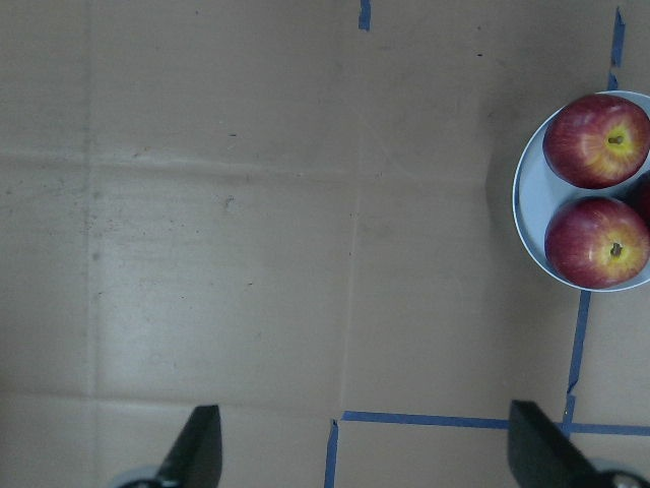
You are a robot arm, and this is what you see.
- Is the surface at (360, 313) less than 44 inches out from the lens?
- yes
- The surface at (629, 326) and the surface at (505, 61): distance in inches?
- Estimated: 11.4 inches.
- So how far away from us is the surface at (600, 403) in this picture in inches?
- 18.8 inches.
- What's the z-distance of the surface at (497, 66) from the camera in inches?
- Maybe 17.1 inches.
